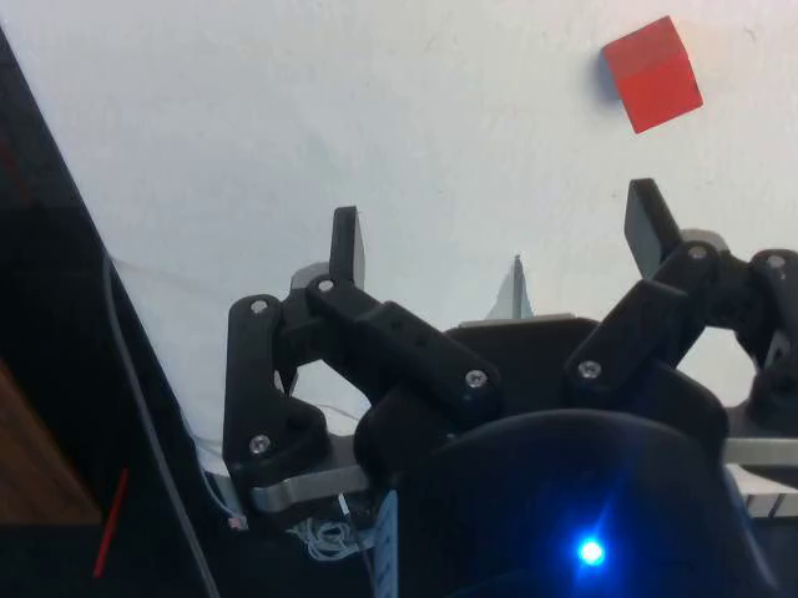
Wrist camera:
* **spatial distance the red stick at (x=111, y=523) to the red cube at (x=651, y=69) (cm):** 100
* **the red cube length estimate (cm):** 7
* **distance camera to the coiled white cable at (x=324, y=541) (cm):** 108
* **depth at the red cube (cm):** 51
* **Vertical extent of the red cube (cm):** 5
